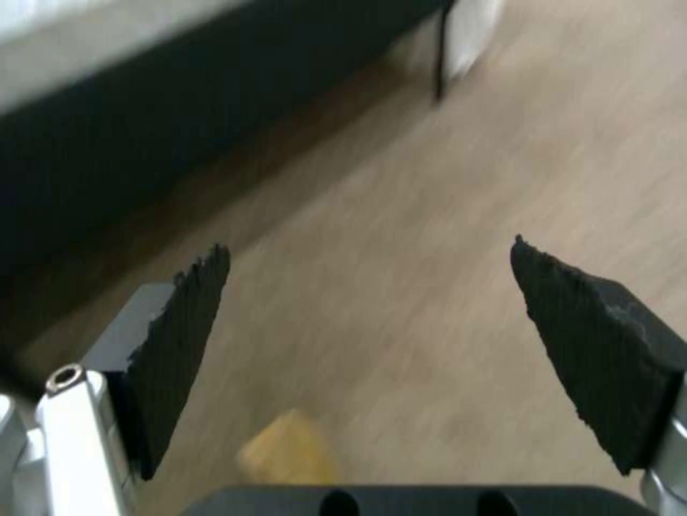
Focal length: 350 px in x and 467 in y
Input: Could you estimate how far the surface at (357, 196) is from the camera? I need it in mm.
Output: It's roughly 725 millimeters from the lens.
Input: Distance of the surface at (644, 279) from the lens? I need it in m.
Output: The camera is 0.540 meters from the surface at (644, 279).
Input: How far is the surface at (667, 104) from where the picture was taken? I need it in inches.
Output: It's roughly 28.9 inches from the lens.
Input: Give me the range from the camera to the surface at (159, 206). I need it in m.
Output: Maybe 0.809 meters.
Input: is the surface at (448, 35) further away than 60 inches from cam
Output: no
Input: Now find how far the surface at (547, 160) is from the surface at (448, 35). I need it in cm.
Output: About 29.5 centimeters, straight-line.
